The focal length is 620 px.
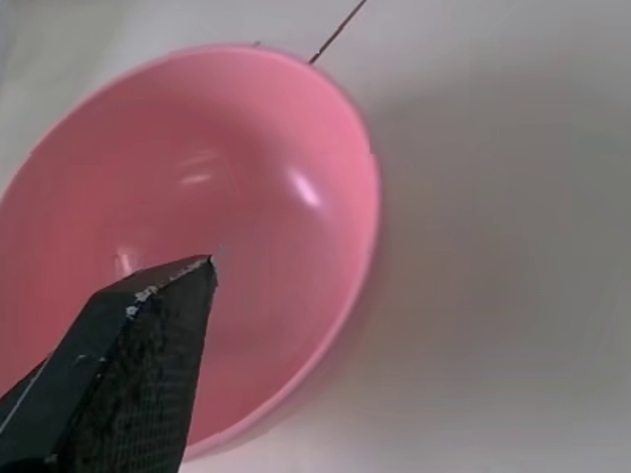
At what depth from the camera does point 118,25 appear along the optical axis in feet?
1.152

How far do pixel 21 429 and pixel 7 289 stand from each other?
0.179 m

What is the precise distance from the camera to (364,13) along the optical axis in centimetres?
27.9

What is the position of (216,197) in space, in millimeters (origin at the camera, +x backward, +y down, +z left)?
(-245, -15, 38)

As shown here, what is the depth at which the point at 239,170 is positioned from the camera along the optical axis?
9.60 inches

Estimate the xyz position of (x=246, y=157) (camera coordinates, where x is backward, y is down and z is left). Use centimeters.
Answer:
(-24.1, -3.0, 2.6)

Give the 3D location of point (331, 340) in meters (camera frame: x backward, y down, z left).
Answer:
(-0.175, 0.029, -0.005)

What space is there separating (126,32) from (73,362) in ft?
1.032

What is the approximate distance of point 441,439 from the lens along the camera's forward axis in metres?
0.191

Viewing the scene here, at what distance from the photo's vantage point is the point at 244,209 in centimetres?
24.2

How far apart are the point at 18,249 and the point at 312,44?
149mm

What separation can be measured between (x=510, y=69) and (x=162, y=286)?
0.626 ft

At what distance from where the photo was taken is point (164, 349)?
0.260 ft

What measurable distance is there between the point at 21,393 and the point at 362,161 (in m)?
0.142

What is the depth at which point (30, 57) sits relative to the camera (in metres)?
0.371

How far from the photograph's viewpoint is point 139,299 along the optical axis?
0.075 meters

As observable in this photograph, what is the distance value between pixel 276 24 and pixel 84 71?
117 millimetres

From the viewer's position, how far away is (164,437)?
0.079 m
